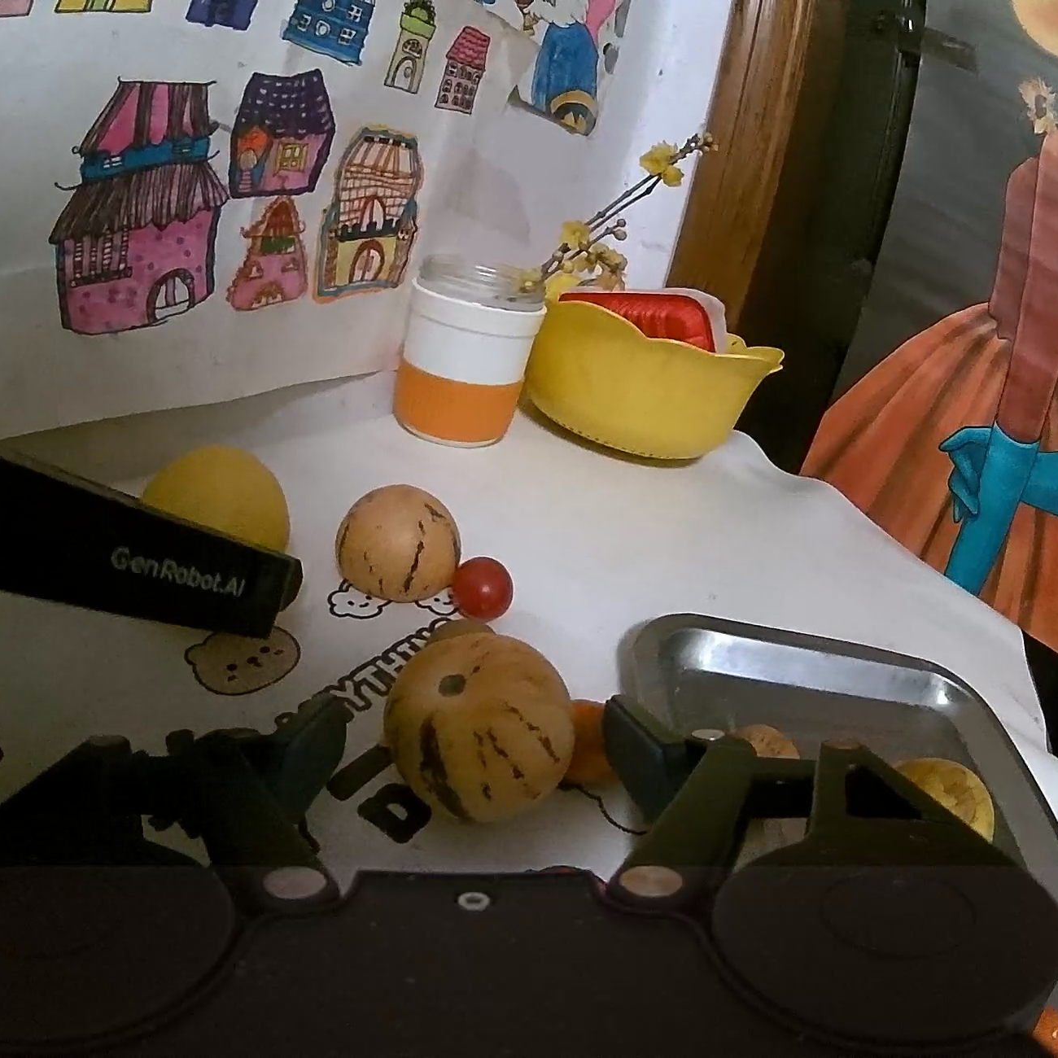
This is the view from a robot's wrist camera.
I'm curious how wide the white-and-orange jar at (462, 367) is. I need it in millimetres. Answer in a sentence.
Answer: The width of the white-and-orange jar at (462, 367) is 76 millimetres.
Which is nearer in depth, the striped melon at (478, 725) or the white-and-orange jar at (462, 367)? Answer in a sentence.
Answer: Of the striped melon at (478, 725) and the white-and-orange jar at (462, 367), nearest the camera position is the striped melon.
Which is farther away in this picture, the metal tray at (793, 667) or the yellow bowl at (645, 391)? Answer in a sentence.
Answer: Seen from the camera, of the metal tray at (793, 667) and the yellow bowl at (645, 391) the further one is the yellow bowl.
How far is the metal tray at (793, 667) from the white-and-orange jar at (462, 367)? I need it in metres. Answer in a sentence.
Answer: In the real scene, the metal tray at (793, 667) and the white-and-orange jar at (462, 367) are separated by 0.240 metres, point to point.
